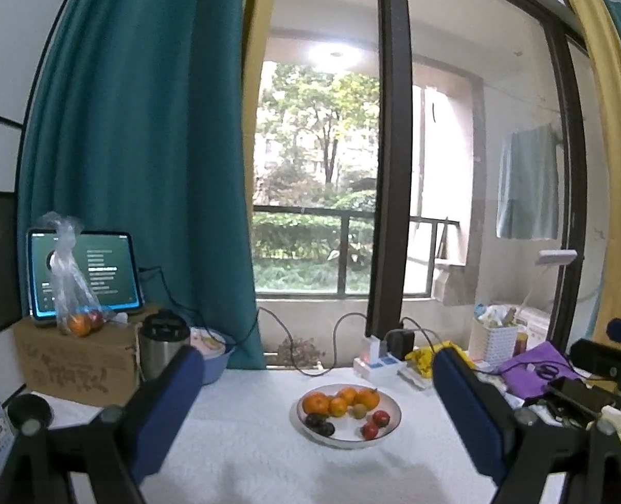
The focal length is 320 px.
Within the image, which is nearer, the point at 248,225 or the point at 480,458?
the point at 480,458

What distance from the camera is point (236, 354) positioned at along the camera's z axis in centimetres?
64.0

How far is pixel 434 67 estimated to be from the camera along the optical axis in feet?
2.484

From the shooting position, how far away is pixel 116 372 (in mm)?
405

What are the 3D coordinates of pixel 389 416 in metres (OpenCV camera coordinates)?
(0.131, 0.273, 0.464)

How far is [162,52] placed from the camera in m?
0.535

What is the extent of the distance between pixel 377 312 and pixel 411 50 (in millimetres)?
738

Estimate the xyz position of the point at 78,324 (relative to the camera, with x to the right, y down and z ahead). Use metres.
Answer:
(-0.370, 0.111, 0.393)

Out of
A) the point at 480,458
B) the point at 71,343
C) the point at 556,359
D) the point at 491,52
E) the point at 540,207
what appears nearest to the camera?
the point at 480,458

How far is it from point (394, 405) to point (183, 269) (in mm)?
511

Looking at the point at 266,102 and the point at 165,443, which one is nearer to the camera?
the point at 165,443

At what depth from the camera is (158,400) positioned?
0.254ft

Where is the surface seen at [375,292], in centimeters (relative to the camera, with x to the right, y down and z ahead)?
(16.4, 10.3, 78.4)

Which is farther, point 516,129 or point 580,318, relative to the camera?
point 580,318

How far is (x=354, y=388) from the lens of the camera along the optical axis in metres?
0.551

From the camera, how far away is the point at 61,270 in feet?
1.340

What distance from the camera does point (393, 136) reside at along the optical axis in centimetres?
71.5

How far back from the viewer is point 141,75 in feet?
1.720

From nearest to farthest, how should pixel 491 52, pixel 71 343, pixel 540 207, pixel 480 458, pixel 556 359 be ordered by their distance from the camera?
1. pixel 480 458
2. pixel 71 343
3. pixel 556 359
4. pixel 491 52
5. pixel 540 207

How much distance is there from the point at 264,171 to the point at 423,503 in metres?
0.747

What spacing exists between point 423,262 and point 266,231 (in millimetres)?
445

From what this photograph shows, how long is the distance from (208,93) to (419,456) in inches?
28.14

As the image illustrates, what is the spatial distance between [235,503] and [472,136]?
102.9 centimetres
